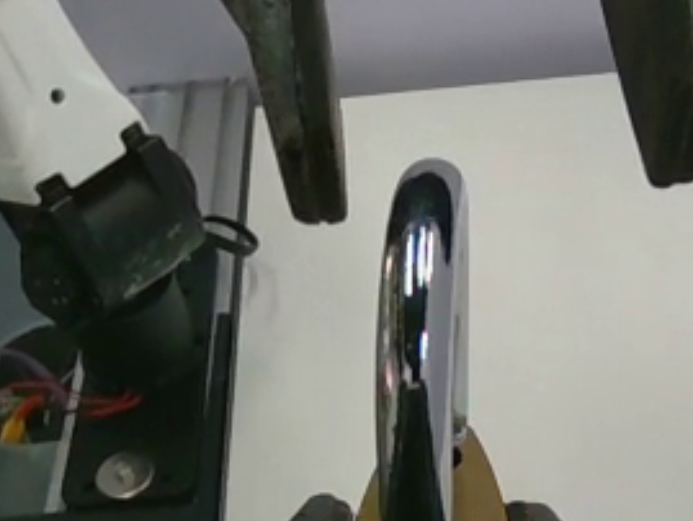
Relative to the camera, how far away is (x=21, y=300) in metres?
0.658

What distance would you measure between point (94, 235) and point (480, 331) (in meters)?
0.225

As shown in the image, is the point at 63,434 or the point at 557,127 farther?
the point at 557,127

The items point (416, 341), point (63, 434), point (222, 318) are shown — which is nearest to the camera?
point (416, 341)

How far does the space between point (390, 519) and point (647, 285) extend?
1.749ft

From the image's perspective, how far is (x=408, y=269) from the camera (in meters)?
0.096

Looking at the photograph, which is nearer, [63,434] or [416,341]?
[416,341]

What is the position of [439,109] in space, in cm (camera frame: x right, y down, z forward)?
(7.0, -10.9, 76.1)

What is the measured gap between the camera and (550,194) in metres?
0.672

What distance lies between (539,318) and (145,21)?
1.273 ft

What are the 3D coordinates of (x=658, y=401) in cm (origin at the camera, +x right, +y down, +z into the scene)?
(16.9, 7.6, 53.2)

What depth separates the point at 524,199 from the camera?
2.207 ft

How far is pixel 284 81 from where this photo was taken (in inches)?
3.61

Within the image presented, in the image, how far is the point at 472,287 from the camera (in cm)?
61.5

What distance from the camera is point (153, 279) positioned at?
0.515 meters

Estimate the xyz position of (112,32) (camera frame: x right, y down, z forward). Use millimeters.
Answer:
(-172, -166, 797)

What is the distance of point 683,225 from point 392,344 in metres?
0.579

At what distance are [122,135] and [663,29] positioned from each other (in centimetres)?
42.2

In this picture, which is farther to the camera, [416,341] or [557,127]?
[557,127]

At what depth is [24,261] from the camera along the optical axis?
1.683 ft

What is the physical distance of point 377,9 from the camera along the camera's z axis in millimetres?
779

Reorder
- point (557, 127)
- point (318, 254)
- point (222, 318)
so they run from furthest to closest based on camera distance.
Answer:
point (557, 127), point (318, 254), point (222, 318)

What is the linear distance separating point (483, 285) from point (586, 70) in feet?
0.900
